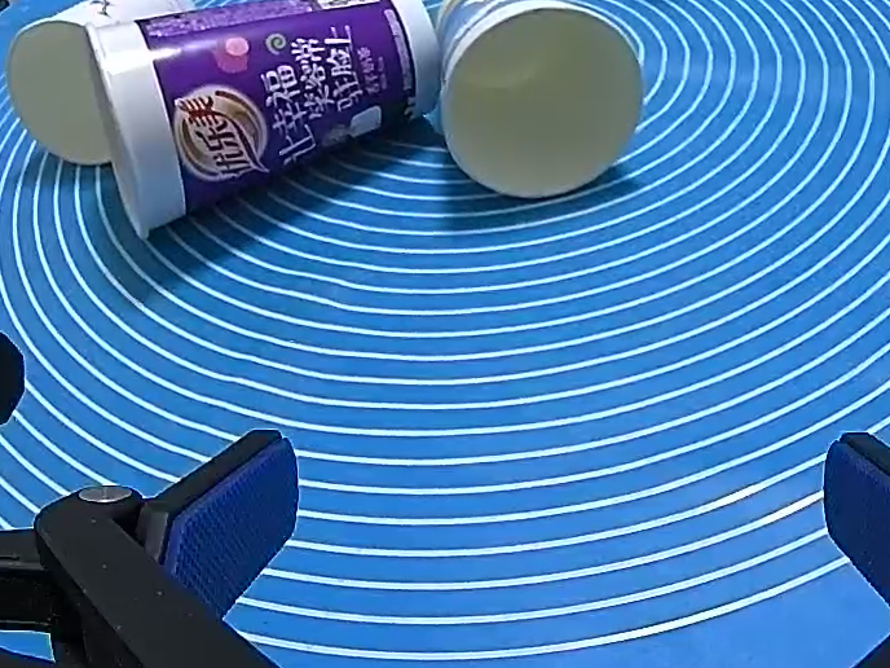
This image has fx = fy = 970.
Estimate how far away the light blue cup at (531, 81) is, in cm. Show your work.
True size ~ 7.0 cm
Edge pixels: (477, 183), (574, 2)
Size in pixels = sqrt((574 - 477)**2 + (183 - 2)**2) = 205 px
Depth = focal length * true size / size in pixels = 970 * 7.0 / 205 = 33.1 cm
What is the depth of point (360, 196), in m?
0.351
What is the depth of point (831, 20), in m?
0.437
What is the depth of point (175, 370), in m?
0.286
